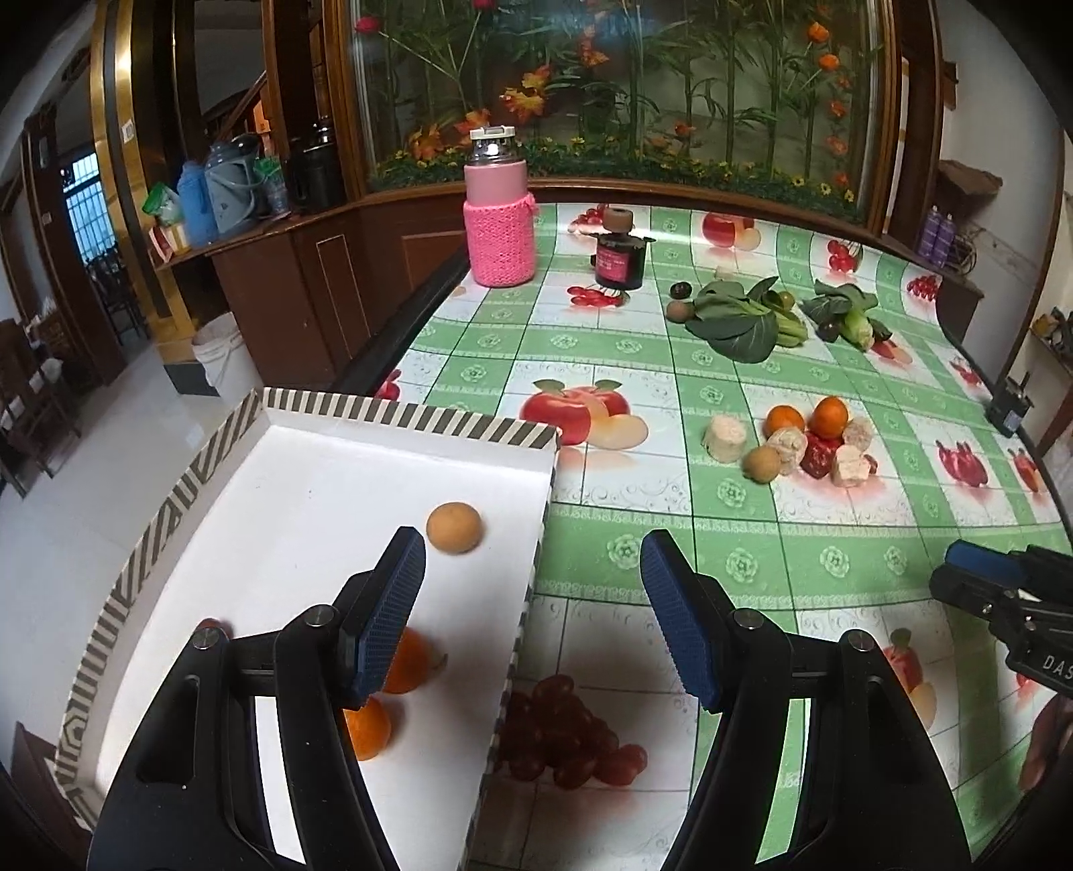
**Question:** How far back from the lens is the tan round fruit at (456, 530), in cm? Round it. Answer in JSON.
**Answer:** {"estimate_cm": 20}

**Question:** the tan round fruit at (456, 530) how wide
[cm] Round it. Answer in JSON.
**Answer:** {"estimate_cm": 3}

